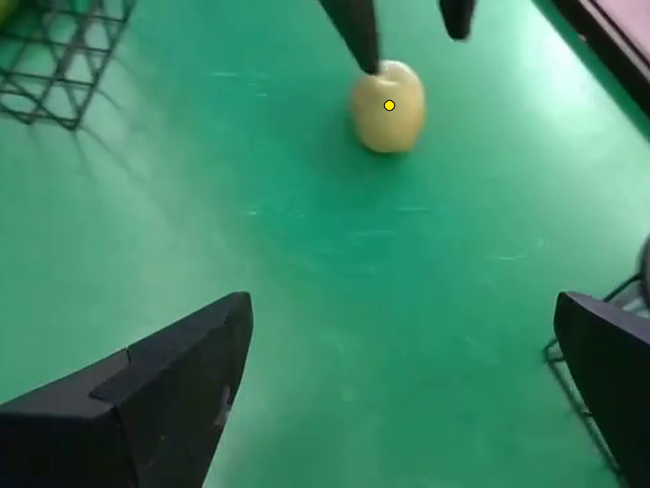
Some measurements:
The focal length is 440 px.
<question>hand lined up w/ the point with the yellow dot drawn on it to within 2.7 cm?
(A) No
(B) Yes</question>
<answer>A</answer>
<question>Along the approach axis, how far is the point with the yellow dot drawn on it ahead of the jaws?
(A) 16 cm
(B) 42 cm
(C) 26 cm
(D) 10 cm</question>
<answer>A</answer>
